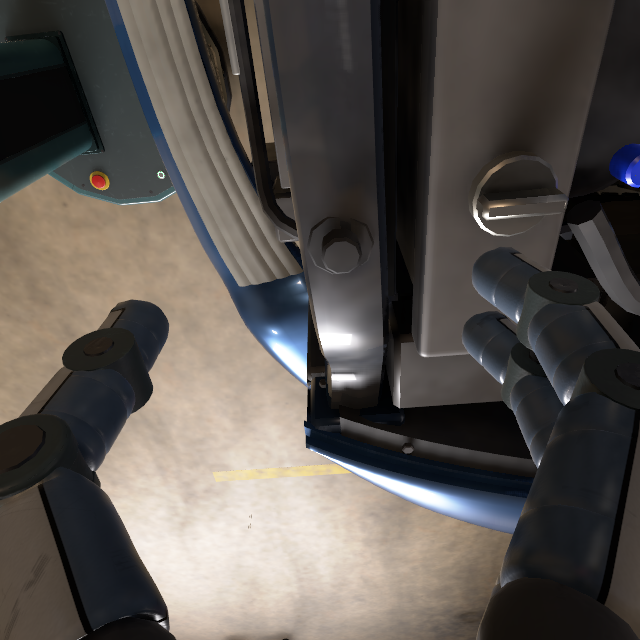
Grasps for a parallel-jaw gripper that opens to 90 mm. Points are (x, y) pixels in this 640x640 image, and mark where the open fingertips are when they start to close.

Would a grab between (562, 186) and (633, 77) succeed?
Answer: No

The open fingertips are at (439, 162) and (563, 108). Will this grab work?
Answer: No

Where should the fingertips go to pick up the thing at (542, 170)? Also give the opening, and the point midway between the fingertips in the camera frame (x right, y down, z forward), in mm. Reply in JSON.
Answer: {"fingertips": [[463, 233], [555, 142]], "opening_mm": 73, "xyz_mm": [120, -83, 281]}

